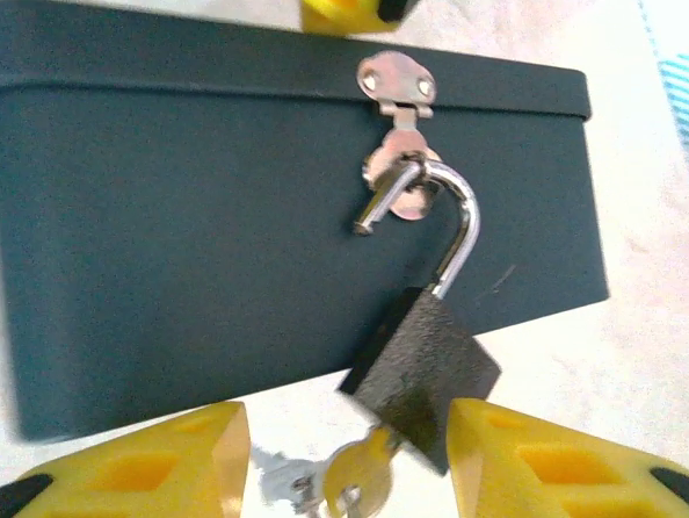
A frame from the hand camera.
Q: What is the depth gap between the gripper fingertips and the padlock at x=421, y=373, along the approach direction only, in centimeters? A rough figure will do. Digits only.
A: 1
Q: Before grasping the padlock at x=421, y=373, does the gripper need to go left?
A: no
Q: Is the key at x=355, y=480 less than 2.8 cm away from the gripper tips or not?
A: yes
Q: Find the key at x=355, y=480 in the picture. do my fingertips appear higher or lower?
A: higher
